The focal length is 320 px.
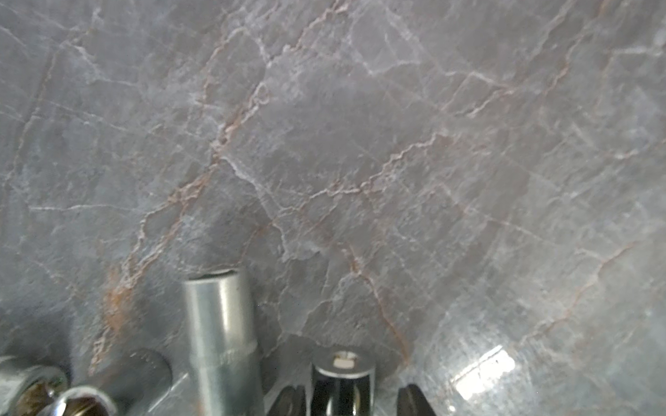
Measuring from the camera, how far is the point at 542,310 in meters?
0.100

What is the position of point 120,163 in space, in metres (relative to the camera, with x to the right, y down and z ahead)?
(-0.074, -0.014, 0.116)

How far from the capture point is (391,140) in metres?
0.106

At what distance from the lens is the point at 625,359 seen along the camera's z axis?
3.82 inches

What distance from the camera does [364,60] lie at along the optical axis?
0.108m

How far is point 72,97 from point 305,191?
0.088 meters

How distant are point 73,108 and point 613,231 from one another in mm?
188

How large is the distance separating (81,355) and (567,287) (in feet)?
0.558

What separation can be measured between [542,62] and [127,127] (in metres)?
0.142

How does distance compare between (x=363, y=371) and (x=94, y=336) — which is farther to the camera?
(x=94, y=336)

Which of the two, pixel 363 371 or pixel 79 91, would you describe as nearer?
pixel 363 371

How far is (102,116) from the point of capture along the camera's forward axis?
0.116 meters

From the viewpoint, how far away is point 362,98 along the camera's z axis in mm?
107

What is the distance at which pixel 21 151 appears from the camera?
0.119 m

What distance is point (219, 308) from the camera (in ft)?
0.306

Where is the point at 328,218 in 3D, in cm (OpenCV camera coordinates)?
(-0.1, 0.4, 10.8)

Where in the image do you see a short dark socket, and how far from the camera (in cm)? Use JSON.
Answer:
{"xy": [341, 409], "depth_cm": 8.5}
